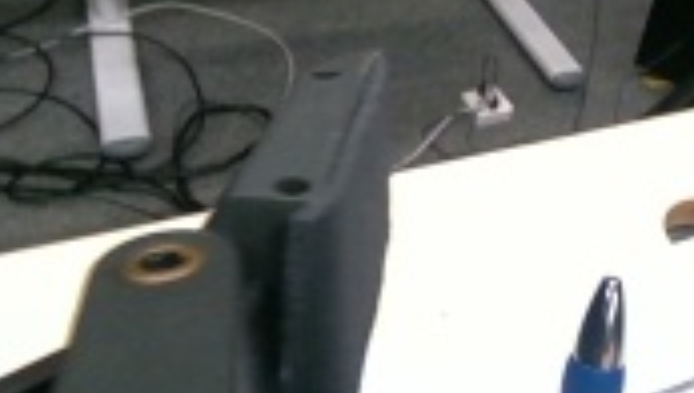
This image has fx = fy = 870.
**Estimate depth: the surface at [523, 102].
A) 92 cm B) 36 cm C) 58 cm D) 147 cm**
D)

**Which is closer: the surface at [194, 46], the surface at [667, 374]?
A) the surface at [194, 46] B) the surface at [667, 374]**
B)

**Looking at this photo, what's the depth of the surface at [114, 70]?
A) 151 cm B) 289 cm**
A)

**Estimate the distance that separates the surface at [110, 38] and the surface at [114, 70].
A) 9 cm B) 5 cm C) 3 cm D) 1 cm**
A)

**In this picture, how far from the camera is the surface at [531, 118]?
A) 70 cm B) 144 cm**
B)

**For this image, determine the depth of the surface at [459, 122].
A) 269 cm B) 145 cm**
B)

